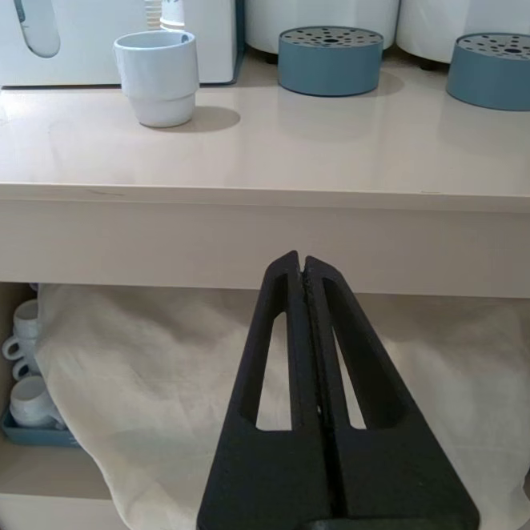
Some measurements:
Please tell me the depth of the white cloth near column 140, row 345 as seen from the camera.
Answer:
28.4 inches
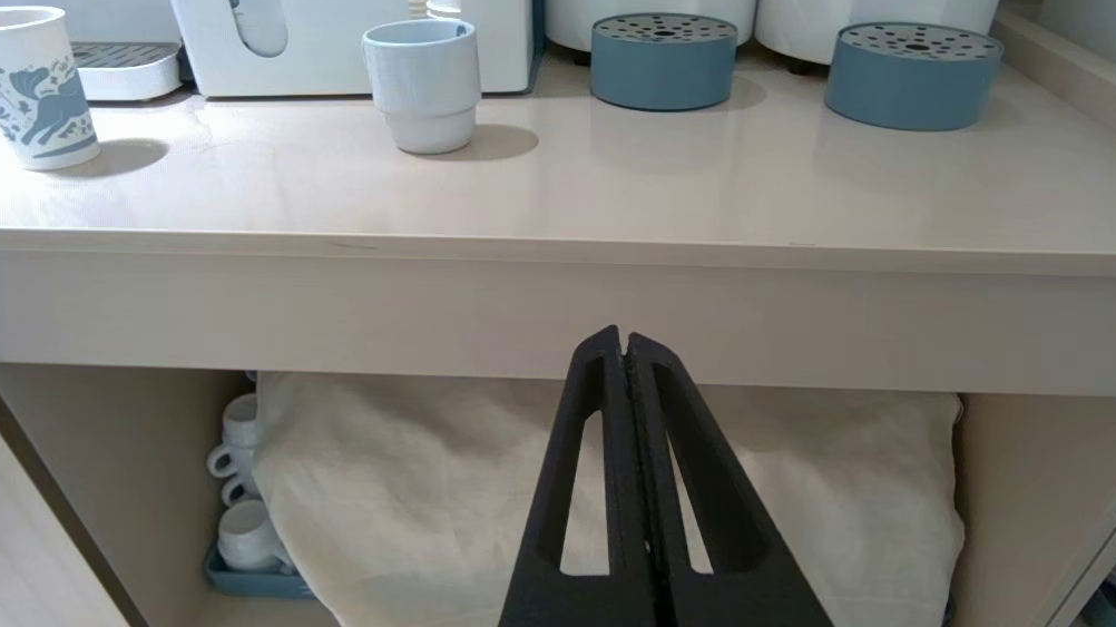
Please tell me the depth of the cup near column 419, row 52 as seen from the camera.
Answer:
18.0 inches
